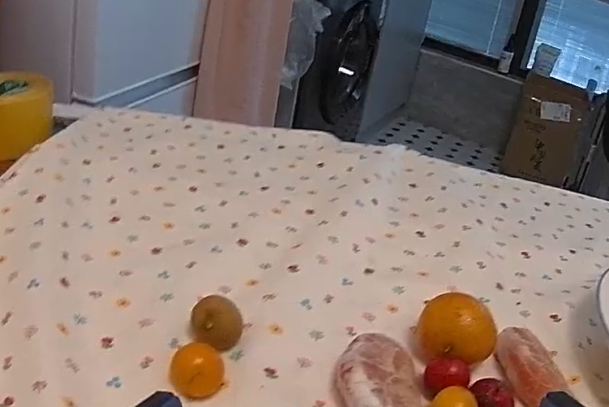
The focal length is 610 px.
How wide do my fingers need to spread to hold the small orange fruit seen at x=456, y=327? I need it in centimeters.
The small orange fruit seen at x=456, y=327: about 4.2cm.
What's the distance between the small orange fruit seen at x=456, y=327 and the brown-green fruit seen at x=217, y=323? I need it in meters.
Estimated: 0.123m.
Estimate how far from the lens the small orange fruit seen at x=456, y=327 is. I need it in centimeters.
That's 31.2cm.
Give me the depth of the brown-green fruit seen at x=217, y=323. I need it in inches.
Roughly 11.6in.
